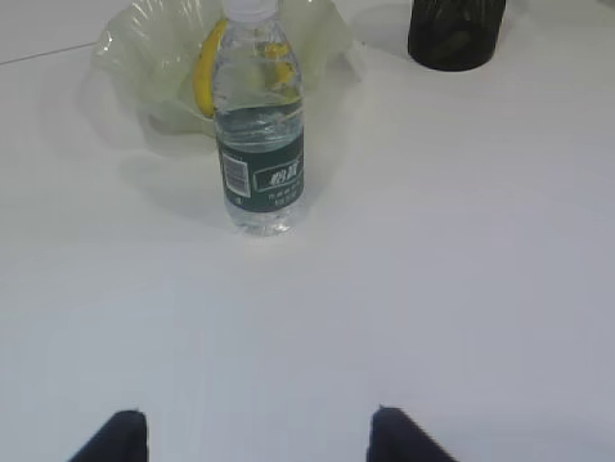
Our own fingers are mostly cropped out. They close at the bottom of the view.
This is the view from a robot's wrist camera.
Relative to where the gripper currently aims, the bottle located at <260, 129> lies 5 millimeters right and 24 millimeters up.
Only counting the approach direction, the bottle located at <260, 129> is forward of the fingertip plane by 307 millimeters.
